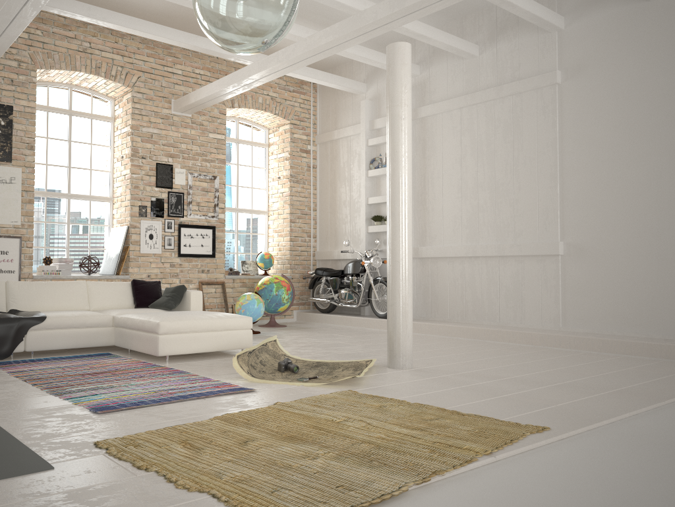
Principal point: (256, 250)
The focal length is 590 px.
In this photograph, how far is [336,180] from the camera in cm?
1097

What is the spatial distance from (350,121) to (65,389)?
7822 mm

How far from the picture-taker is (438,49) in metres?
9.23

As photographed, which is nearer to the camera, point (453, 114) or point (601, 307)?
point (601, 307)

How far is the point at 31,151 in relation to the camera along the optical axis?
815 cm

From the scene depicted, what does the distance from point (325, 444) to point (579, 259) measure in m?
5.85

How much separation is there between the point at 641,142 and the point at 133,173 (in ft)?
22.3

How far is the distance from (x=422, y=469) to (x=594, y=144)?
6.28 metres

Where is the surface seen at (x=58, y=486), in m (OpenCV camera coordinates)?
(-0.82, 0.98, 2.44)

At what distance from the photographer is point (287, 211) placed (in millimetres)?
10992

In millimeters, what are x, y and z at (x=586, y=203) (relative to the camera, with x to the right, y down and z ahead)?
(4160, -589, 7398)

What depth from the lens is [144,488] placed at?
95.8 inches

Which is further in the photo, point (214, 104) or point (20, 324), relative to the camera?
point (214, 104)

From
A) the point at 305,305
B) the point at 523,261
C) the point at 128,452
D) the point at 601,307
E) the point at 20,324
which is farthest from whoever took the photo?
the point at 305,305

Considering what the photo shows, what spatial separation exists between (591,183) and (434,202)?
7.61 ft

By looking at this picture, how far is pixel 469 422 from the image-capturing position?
3.53m

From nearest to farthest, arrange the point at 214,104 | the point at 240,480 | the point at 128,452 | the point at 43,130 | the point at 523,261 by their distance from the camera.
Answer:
the point at 240,480 → the point at 128,452 → the point at 523,261 → the point at 43,130 → the point at 214,104

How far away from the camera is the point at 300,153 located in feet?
36.5

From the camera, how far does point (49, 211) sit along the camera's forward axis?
8963 mm

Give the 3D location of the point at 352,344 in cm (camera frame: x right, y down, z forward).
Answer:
(120, 118, 738)

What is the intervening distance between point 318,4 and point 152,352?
562 centimetres

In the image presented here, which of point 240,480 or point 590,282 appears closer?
point 240,480

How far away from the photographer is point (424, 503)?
234 centimetres
